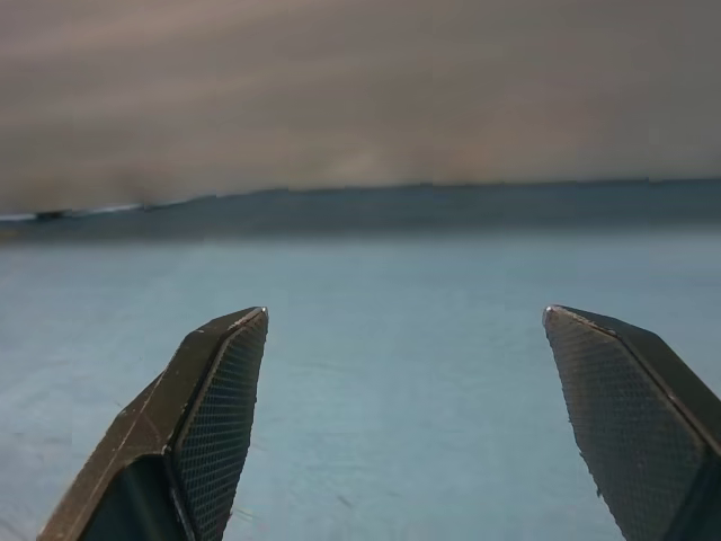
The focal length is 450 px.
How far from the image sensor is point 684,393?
65 millimetres

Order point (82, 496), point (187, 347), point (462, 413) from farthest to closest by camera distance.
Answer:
1. point (462, 413)
2. point (187, 347)
3. point (82, 496)

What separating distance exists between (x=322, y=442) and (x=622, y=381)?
0.778 ft

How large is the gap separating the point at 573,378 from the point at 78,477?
0.090 meters

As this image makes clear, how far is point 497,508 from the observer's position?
22.6cm

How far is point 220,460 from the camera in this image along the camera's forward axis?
0.075m

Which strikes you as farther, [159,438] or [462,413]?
[462,413]

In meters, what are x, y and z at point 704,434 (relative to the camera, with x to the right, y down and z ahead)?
(0.048, 0.022, 0.060)

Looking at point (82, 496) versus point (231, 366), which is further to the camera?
point (231, 366)

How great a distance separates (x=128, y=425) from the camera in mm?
64

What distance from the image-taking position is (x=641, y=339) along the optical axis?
76mm

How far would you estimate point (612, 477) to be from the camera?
7.8 centimetres

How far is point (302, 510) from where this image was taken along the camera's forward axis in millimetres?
248

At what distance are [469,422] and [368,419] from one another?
6.4 centimetres

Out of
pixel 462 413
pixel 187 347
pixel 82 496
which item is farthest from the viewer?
pixel 462 413

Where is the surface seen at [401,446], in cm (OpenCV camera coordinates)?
(2.8, 10.7, 27.1)

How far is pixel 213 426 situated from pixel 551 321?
7.7cm

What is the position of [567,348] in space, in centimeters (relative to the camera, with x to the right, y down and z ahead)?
(4.6, 1.7, 9.5)

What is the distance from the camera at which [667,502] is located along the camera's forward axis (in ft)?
0.213

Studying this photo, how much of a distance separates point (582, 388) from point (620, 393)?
0.013 meters

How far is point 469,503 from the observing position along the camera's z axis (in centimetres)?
23.2

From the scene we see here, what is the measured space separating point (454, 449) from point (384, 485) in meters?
0.046

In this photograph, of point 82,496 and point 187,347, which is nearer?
point 82,496
